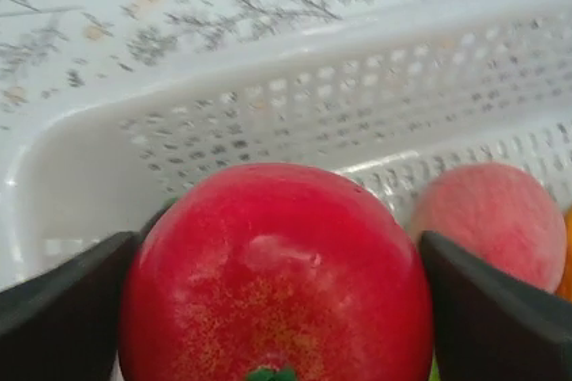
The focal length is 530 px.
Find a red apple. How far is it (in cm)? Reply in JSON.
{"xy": [274, 313], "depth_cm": 10.5}
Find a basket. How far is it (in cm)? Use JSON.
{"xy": [294, 103], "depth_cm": 23.0}
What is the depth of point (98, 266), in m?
0.120
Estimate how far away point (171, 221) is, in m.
0.118
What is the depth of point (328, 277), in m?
0.106
